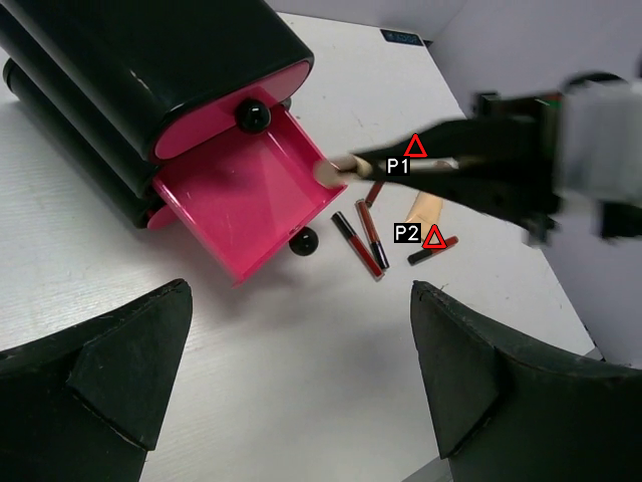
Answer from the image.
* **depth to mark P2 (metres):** 0.59
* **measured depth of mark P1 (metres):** 0.24
